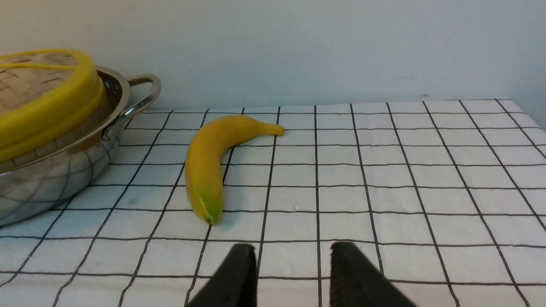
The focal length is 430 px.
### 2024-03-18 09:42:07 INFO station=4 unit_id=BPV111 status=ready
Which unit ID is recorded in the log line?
BPV111

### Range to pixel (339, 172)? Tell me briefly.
Around 44.6 cm.

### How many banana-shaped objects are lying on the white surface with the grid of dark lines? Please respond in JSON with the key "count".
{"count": 1}

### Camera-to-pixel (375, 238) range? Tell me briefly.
35.9 cm from the camera.

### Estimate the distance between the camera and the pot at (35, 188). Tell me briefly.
Roughly 37.5 cm.

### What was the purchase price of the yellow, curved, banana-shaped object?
The photo does not show what that object cost.

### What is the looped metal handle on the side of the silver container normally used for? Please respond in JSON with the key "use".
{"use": "gripping and lifting the container"}

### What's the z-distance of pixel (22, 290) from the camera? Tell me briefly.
Depth: 33.9 cm.

